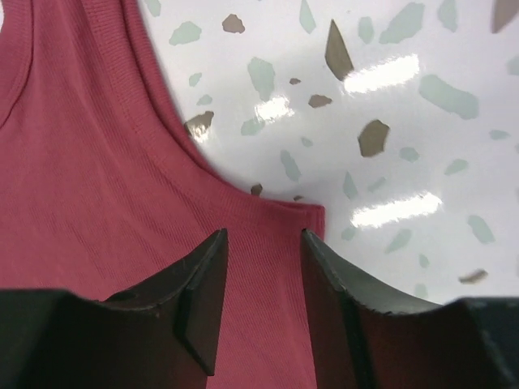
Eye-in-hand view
Operator: How far must you still advance to be level with the red cloth @ (110, 194)?
Robot: 41 millimetres
Operator: Sideways, where's the red cloth @ (110, 194) compared to the fingertips?
Robot: left 91 millimetres
